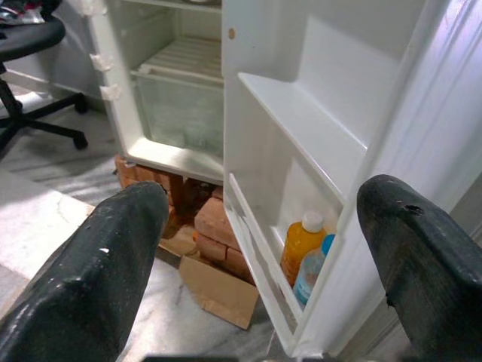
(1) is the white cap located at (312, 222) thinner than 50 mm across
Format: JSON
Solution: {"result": true}
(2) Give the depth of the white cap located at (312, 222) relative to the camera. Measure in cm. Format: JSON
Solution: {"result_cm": 46.4}
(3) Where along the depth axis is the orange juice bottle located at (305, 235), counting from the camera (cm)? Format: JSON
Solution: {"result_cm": 46.8}
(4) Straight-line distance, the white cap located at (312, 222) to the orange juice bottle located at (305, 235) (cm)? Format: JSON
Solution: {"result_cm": 2.4}
